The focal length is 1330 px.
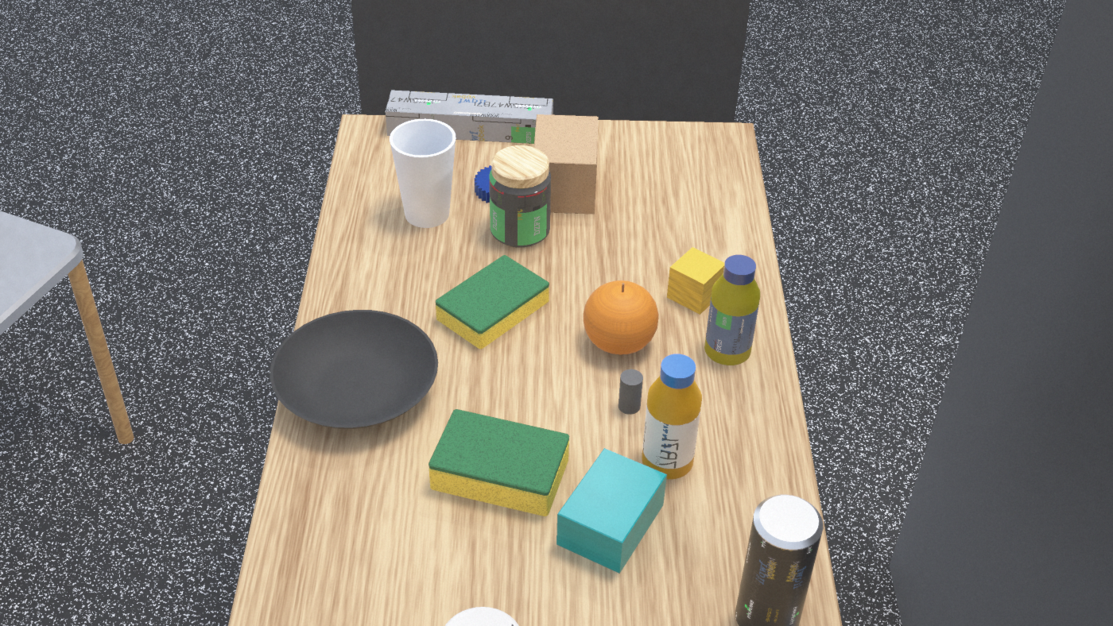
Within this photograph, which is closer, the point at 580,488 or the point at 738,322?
the point at 580,488

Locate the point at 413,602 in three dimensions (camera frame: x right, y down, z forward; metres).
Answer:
(-0.119, 0.242, 1.109)

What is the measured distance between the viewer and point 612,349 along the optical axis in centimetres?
130.3

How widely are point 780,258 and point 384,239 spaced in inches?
61.03

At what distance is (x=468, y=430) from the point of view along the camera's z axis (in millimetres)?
1204

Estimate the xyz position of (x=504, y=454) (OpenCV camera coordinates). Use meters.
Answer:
(-0.046, 0.126, 1.185)

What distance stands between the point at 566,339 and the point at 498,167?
20.1 centimetres

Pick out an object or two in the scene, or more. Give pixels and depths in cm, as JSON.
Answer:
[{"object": "bottle", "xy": [672, 418], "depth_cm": 115.8}, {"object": "cup", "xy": [424, 171], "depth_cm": 141.1}]

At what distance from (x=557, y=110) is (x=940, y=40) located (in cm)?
199.5

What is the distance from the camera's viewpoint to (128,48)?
341.9 centimetres

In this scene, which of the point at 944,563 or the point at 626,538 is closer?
the point at 626,538

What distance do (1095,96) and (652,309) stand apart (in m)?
0.564

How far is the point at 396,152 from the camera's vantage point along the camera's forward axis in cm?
140.7

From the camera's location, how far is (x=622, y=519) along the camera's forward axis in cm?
112.3

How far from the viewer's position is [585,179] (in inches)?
57.62

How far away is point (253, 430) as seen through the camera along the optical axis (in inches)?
96.88

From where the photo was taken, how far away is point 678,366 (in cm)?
114.7

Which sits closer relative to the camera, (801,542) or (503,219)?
(801,542)
